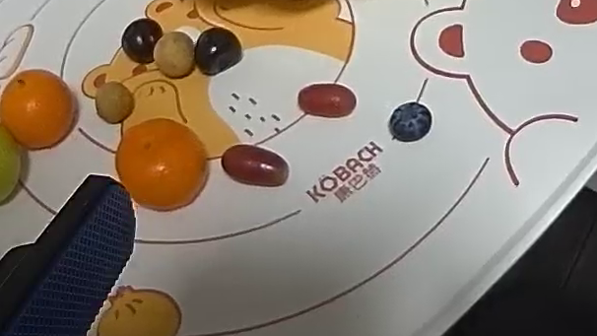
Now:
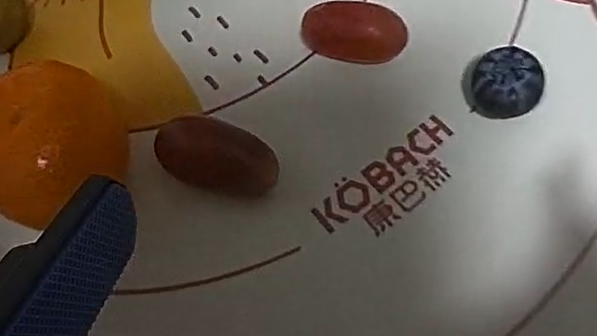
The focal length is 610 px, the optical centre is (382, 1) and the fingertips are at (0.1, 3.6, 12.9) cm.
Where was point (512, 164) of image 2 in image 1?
[413, 164]
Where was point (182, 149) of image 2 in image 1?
[237, 162]
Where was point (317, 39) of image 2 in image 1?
[306, 105]
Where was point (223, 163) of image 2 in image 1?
[259, 166]
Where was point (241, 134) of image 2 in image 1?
[269, 153]
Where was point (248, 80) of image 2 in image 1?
[269, 130]
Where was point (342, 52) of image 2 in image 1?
[320, 112]
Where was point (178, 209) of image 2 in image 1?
[235, 193]
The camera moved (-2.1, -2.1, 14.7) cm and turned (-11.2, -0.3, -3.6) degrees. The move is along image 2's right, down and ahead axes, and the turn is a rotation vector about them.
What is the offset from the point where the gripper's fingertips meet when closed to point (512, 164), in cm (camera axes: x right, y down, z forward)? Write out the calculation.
In image 1: (413, 164)
Lens distortion: small
Without the rotation = (413, 164) rotated by (11.2, 0.3, 3.6) degrees = (409, 43)
Shift in y = 43 − 164 = -121 px
Pixels from centre = 43 − 1 = 42 px
Depth = (focal length × move down − pixels from centre × move ahead) ÷ shift = (610 × (-2.1) − 42 × 14.7) ÷ (-121) = (-1281 − 617.4) ÷ (-121) = -1898.4 ÷ (-121) = 15.7 cm
Right of the camera ≈ 3.5 cm
Down from the camera ≈ 4.4 cm
From the fingertips = (right, down, depth) − fingertips = (3.5, 4.4, 15.7) − (0.1, 3.6, 12.9) = (3.4, 0.8, 2.8) cm
Would closing now pinch that exact spot? no
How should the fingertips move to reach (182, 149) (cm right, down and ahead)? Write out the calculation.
In image 1: (237, 162)
Lens distortion: large, but it has little effect on this depth
Without the rotation = (237, 162) rotated by (11.2, 0.3, 3.6) degrees = (239, 30)
Shift in y = 30 − 149 = -119 px
Pixels from centre = 30 − 1 = 29 px
Depth = (focal length × move down − pixels from centre × move ahead) ÷ shift = (610 × (-2.1) − 29 × 14.7) ÷ (-119) = (-1281 − 426.3) ÷ (-119) = -1707.3 ÷ (-119) = 14.3 cm
Right of the camera ≈ -5.0 cm
Down from the camera ≈ 3.7 cm
From the fingertips = (right, down, depth) − fingertips = (-5.0, 3.7, 14.3) − (0.1, 3.6, 12.9) = (-5.1, 0.1, 1.4) cm
Would closing now pinch that exact spot? no
